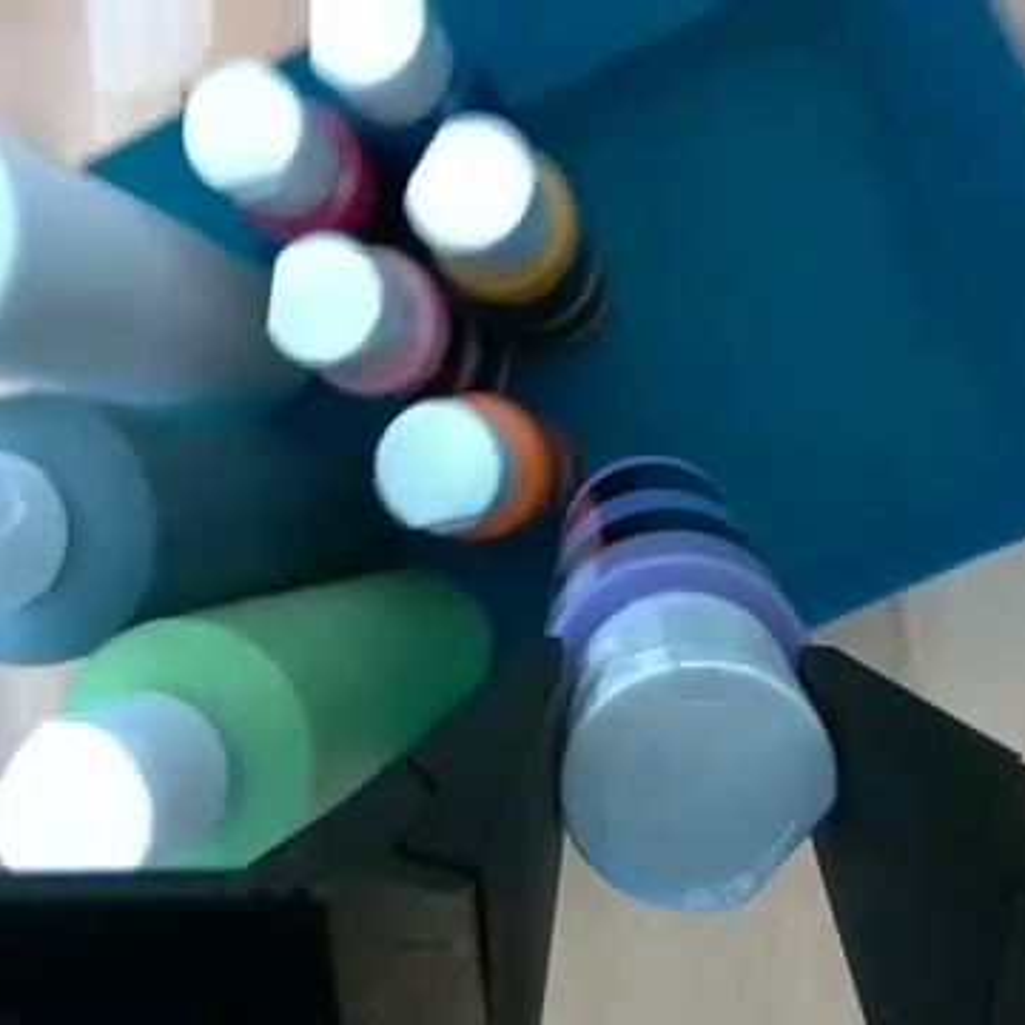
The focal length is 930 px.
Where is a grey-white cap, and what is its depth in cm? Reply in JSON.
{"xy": [698, 758], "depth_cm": 8.5}
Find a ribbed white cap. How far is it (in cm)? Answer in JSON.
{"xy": [439, 454], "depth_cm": 18.8}
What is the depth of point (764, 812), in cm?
8.6
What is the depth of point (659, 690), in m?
0.084
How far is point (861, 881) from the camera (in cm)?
8.4
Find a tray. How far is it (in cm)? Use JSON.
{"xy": [884, 345], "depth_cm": 27.5}
